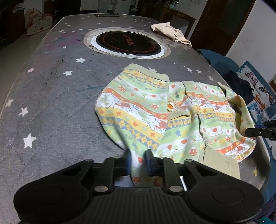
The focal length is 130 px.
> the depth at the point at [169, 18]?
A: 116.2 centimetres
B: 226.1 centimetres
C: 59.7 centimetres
B
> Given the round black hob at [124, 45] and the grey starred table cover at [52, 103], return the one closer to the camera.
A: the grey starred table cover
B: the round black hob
A
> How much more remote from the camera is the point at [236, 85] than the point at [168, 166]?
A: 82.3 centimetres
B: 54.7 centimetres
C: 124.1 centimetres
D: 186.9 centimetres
A
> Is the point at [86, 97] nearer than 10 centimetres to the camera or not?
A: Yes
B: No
B
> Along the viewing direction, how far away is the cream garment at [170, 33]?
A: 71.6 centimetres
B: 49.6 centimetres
B
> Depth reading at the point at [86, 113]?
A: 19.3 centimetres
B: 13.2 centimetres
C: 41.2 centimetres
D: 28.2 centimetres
A
